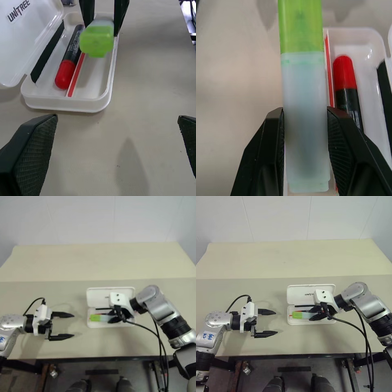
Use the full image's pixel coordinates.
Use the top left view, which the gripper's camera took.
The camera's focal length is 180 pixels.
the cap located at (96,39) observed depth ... 5.6in.
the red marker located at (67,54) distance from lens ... 7.4in.
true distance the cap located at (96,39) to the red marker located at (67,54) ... 2.1in.
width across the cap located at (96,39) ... 1.1in.
